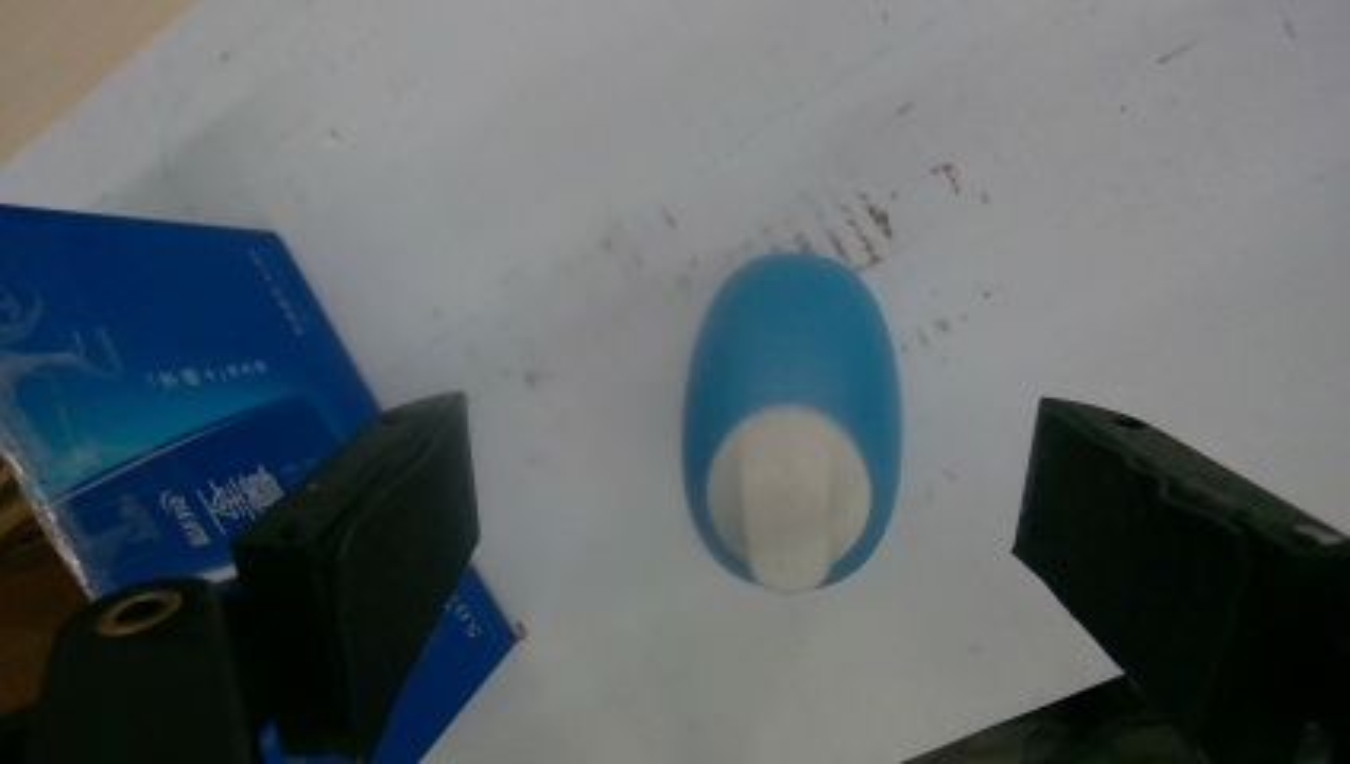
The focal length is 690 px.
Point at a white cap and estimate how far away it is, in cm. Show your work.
Position in the image: (791, 485)
Edge pixels: (729, 436), (846, 553)
Size in the image = √((846 - 729)² + (553 - 436)²) = 165 px
Real size ≈ 3.3 cm
Distance from the camera = focal length · real size / size in the image = 690 · 3.3 / 165 = 13.8 cm
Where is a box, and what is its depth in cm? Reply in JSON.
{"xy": [186, 393], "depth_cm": 25.5}
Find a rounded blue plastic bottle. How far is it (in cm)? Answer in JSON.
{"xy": [794, 380], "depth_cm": 15.3}
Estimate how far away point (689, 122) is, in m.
0.31
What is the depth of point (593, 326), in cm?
33.4
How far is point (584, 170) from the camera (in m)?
0.32
